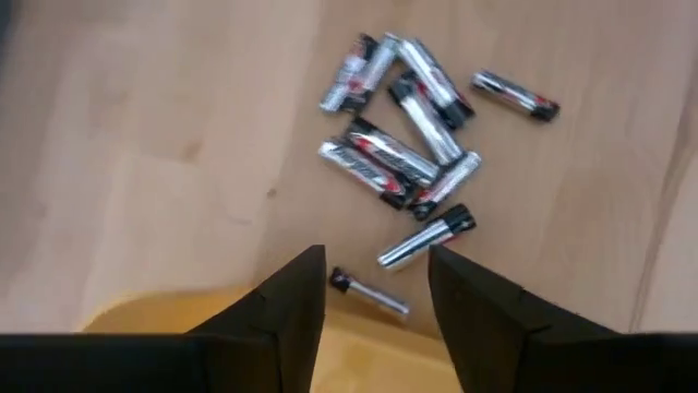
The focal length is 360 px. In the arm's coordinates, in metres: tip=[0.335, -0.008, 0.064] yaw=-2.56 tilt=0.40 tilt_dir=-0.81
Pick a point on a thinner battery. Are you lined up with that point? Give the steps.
Thinner battery: pixel (388, 183)
Where the gripper would land: (383, 243)
Gap right in the image ~ 0.003 m
Gap up in the image ~ 0.029 m
Image right, in the arm's axes = (cos(yaw), sin(yaw)) = (cos(-2.56), sin(-2.56)) = (-0.836, -0.549)
Image up, in the arm's axes = (-sin(yaw), cos(yaw)) = (0.549, -0.836)
Move = gap right * image right + gap up * image up = 0.003 * (-0.836, -0.549) + 0.029 * (0.549, -0.836) = (0.013, -0.026) m
Target = tip + move = (0.335, -0.008) + (0.013, -0.026) = (0.348, -0.034) m
Distance to move = sqrt(0.013**2 + (-0.026)**2) = 0.029 m
Lined up (within 0.02 m)? 0.029 >= 0.02, so no
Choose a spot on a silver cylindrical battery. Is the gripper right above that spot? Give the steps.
Silver cylindrical battery: pixel (454, 222)
Where the gripper would land: (383, 243)
Gap right in the image ~ 0.035 m
Gap up in the image ~ 0.011 m
Image right, in the arm's axes = (cos(yaw), sin(yaw)) = (cos(-2.56), sin(-2.56)) = (-0.836, -0.549)
Image up, in the arm's axes = (-sin(yaw), cos(yaw)) = (0.549, -0.836)
Move = gap right * image right + gap up * image up = 0.035 * (-0.836, -0.549) + 0.011 * (0.549, -0.836) = (-0.023, -0.028) m
Target = tip + move = (0.335, -0.008) + (-0.023, -0.028) = (0.312, -0.036) m
Distance to move = sqrt((-0.023)**2 + (-0.028)**2) = 0.036 m
Lined up (within 0.02 m)? 0.036 >= 0.02, so no
